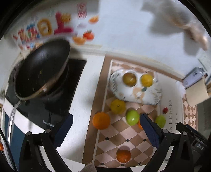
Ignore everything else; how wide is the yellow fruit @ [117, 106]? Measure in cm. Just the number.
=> 6.1
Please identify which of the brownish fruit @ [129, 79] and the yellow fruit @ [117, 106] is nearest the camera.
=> yellow fruit
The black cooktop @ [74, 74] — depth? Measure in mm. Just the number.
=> 368
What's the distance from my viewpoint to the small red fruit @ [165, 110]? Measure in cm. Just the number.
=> 31.5
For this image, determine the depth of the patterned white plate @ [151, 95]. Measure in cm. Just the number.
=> 35.4
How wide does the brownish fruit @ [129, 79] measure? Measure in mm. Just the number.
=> 61
